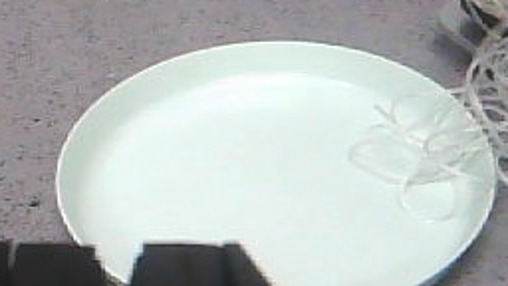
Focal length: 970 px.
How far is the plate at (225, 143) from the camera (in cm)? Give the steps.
Physical size ≈ 18.2 cm
Edges: (74, 127), (482, 224)
Size in pixels = √((482 − 74)² + (224 − 127)²) = 419 px
Depth = focal length × physical size / size in pixels = 970 × 18.2 / 419 = 42.1 cm
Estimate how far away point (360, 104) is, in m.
0.466
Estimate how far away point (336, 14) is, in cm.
54.9
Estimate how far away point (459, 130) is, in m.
0.423
